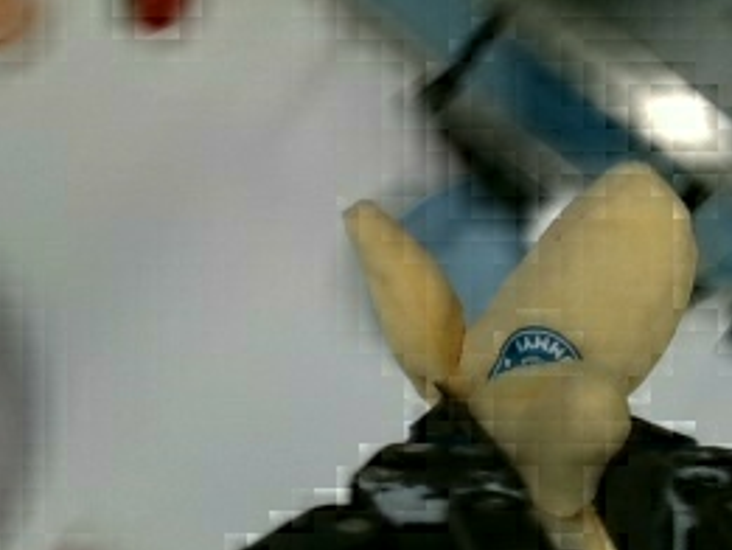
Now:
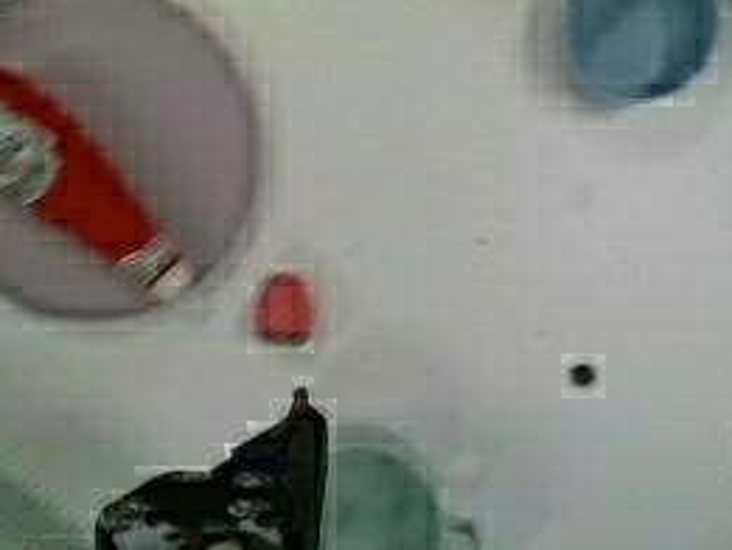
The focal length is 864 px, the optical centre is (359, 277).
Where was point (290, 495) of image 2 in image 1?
on the gripper
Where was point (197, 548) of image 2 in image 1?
on the gripper
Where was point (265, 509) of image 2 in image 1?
on the gripper
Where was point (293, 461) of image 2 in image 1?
on the gripper
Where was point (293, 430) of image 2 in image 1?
on the gripper
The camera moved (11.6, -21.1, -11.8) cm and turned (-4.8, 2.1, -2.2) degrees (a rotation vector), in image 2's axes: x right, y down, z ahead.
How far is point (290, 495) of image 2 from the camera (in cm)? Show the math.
Match in image 1: it moves with the camera, so can't triangulate
Depth by eye ~ 11.9 cm
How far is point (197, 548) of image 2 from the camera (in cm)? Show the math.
Match in image 1: it moves with the camera, so can't triangulate
Depth by eye ~ 10.2 cm
